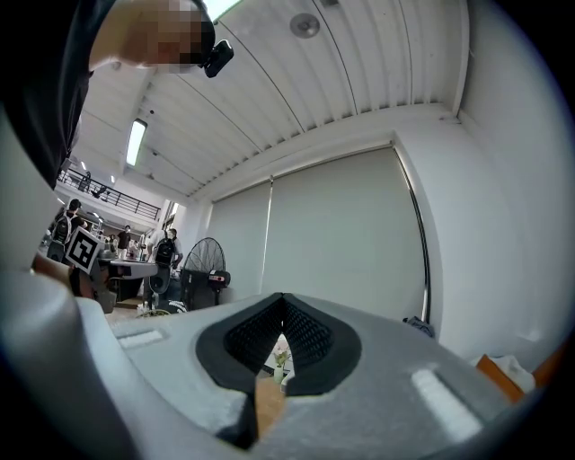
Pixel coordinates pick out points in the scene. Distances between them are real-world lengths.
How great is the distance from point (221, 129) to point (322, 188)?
1.517 metres

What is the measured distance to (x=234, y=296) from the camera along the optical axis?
1.730 meters

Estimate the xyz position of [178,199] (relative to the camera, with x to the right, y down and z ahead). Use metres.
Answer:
(-2.814, -0.720, 2.970)

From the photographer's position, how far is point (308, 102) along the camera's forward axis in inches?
45.50

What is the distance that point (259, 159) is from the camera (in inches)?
75.40

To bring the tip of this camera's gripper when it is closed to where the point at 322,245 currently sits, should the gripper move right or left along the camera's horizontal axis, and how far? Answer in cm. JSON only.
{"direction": "right", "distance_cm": 37.7}

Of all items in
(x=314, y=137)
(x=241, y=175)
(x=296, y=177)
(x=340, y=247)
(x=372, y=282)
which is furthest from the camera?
(x=241, y=175)

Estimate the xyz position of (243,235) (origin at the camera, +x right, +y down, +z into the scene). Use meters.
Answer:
(-0.640, 0.125, 1.961)

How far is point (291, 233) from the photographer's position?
1.556 meters

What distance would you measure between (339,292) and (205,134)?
2.491m

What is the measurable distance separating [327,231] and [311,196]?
1.559 ft

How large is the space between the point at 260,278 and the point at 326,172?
4.956ft

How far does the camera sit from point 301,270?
1367 millimetres

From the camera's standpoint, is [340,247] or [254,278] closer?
[340,247]

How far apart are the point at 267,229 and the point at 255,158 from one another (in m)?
1.140

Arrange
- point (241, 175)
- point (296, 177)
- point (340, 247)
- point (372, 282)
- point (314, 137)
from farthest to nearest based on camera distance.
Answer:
point (241, 175) > point (296, 177) > point (314, 137) > point (340, 247) > point (372, 282)

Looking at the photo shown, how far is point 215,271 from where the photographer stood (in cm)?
113.1

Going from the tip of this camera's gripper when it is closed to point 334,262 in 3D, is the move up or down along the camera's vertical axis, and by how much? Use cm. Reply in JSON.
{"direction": "down", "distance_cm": 28.3}

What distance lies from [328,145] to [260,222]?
1.287 m

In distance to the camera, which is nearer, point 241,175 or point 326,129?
point 326,129

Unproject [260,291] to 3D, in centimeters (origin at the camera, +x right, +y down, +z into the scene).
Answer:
(-31.7, 78.3, 155.0)

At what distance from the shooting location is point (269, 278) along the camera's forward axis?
1532 mm

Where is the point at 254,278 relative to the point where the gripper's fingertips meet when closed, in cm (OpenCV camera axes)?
(-39.2, 60.4, 153.6)

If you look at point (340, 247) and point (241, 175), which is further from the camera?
point (241, 175)

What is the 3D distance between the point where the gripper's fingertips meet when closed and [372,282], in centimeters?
124.7

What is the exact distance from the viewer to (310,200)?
61.00 inches

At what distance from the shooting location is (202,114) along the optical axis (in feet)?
3.950
